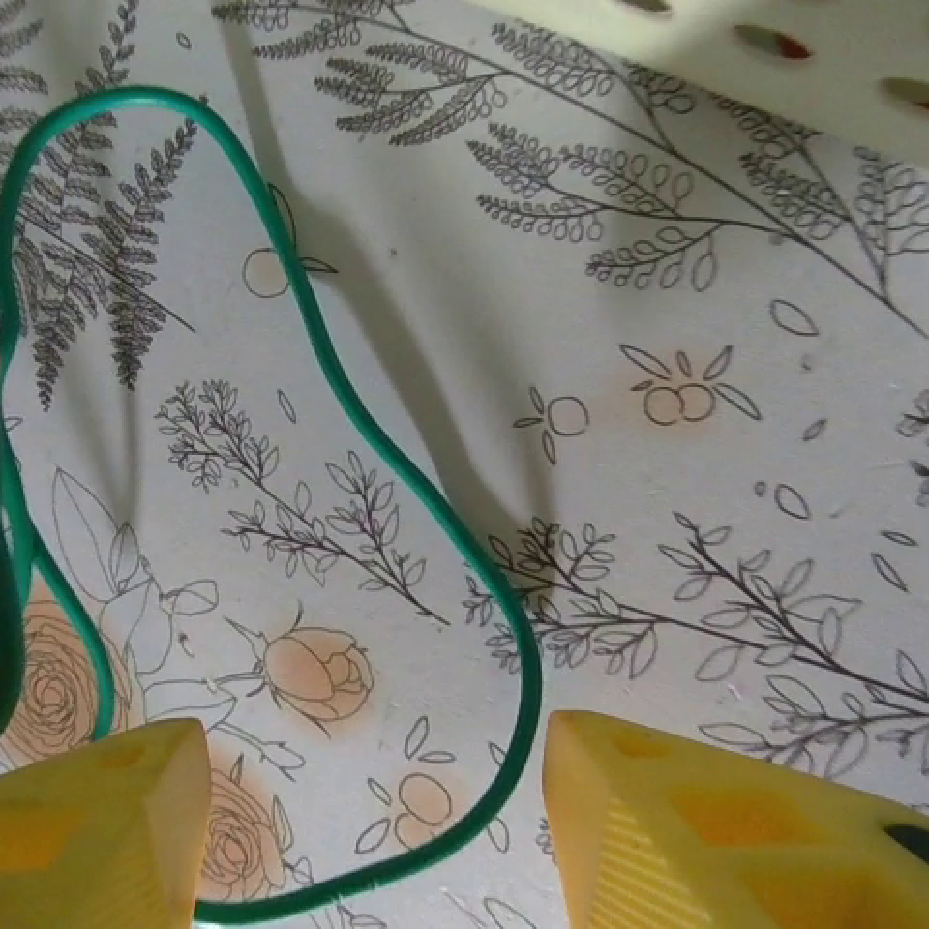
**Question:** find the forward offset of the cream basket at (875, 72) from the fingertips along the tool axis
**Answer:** Roughly 0.3 inches.

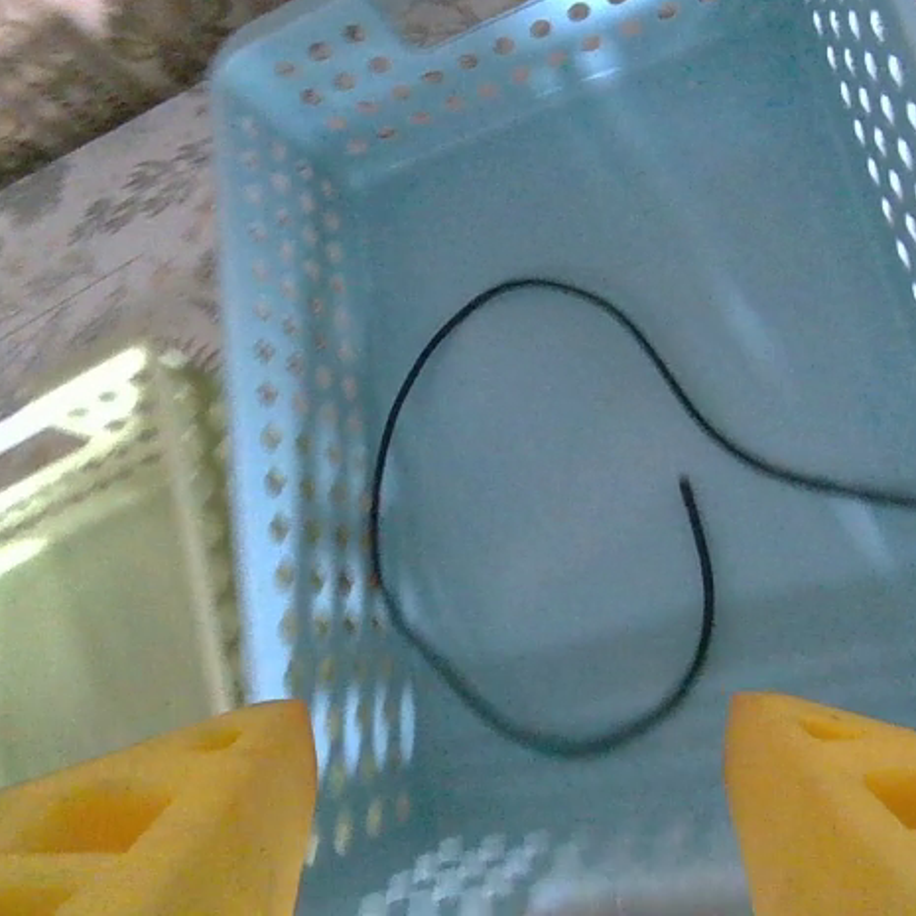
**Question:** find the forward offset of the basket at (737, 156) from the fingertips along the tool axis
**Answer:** Roughly 8.8 inches.

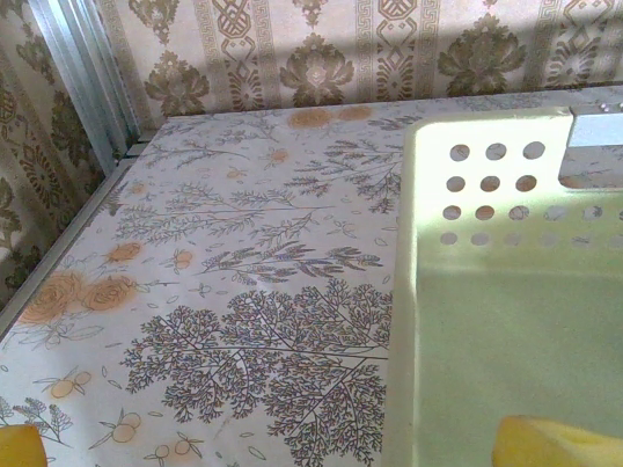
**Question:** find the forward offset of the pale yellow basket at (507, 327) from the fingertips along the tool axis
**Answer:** Roughly 4.3 inches.

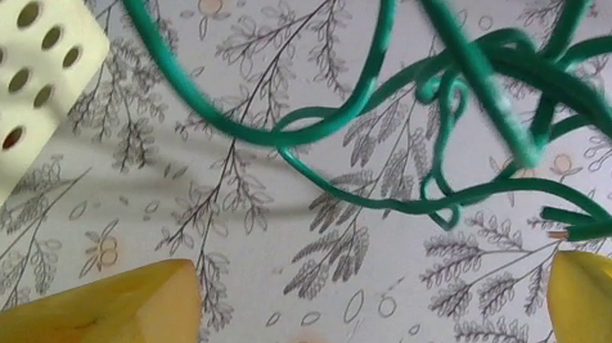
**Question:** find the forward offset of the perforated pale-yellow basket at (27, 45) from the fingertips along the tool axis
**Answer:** Roughly 2.2 inches.

